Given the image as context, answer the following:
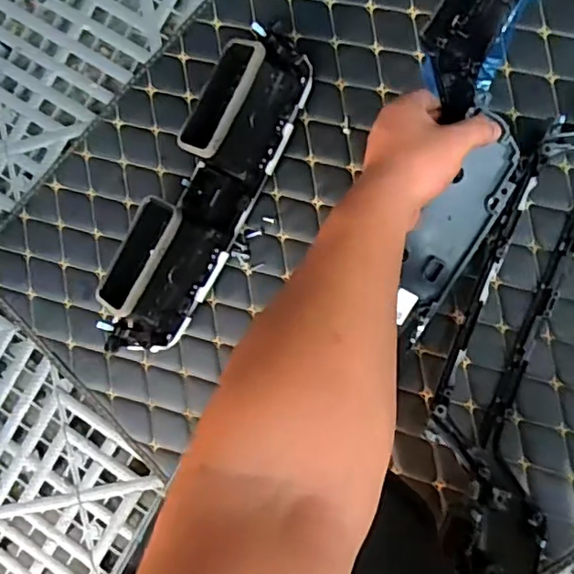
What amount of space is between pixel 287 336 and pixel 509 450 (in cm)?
35.9

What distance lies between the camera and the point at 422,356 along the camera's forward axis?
59.6 centimetres

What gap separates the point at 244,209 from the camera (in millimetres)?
593

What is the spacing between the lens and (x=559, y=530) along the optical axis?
569 millimetres

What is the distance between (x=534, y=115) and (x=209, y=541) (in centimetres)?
51.4

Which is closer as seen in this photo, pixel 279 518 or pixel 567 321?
pixel 279 518

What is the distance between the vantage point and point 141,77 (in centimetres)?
65.1

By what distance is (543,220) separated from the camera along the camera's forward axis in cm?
57.8

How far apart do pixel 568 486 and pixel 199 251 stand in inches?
16.63

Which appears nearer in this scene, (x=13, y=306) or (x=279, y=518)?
(x=279, y=518)

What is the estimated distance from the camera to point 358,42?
608 millimetres

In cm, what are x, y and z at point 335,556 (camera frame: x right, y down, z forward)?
(2.2, 12.1, 26.8)

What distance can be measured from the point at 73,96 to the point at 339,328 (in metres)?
0.505

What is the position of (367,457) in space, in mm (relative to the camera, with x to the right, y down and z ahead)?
(41, 86, 298)

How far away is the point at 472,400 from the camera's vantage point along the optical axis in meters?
0.588

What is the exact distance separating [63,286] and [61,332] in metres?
0.051

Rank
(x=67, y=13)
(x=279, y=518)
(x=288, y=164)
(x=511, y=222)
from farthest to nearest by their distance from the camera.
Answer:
(x=67, y=13)
(x=288, y=164)
(x=511, y=222)
(x=279, y=518)

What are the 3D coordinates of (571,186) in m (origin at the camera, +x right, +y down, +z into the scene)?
(0.276, -0.097, 0.571)

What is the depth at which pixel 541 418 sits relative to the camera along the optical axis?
0.574 m

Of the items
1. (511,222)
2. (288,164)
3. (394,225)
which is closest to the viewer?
(394,225)

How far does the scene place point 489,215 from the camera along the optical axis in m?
0.503

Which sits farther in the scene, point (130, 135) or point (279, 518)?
point (130, 135)

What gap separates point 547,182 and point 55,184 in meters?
0.524
